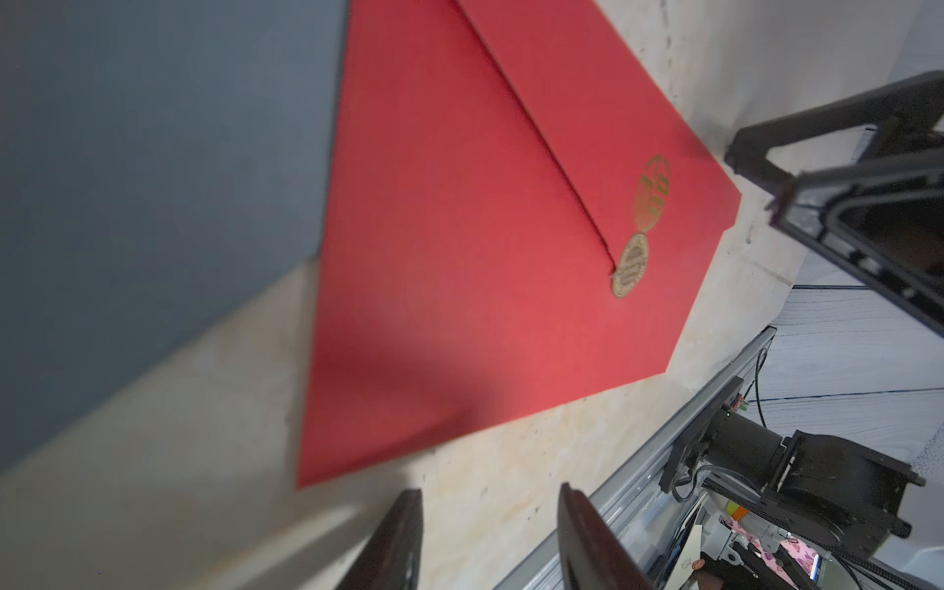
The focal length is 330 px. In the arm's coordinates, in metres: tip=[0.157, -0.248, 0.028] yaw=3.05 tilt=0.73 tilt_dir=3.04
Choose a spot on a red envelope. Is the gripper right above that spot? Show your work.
Red envelope: at (516, 150)
Going straight down, the gripper lands at: (453, 466)
Gap right in the picture ~ 0.021 m
Gap up in the picture ~ 0.085 m
Picture right, in the arm's axes = (cos(yaw), sin(yaw)) = (cos(3.05), sin(3.05)) = (-0.996, 0.091)
Picture up, in the arm's axes = (-sin(yaw), cos(yaw)) = (-0.091, -0.996)
Move = gap right * picture right + gap up * picture up = 0.021 * (-0.996, 0.091) + 0.085 * (-0.091, -0.996) = (-0.029, -0.083) m
New position = tip + move = (0.157, -0.248) + (-0.029, -0.083) = (0.128, -0.331) m
Distance to move = sqrt((-0.029)**2 + (-0.083)**2) = 0.088 m
Lined up (within 0.02 m)? 0.088 >= 0.02, so no
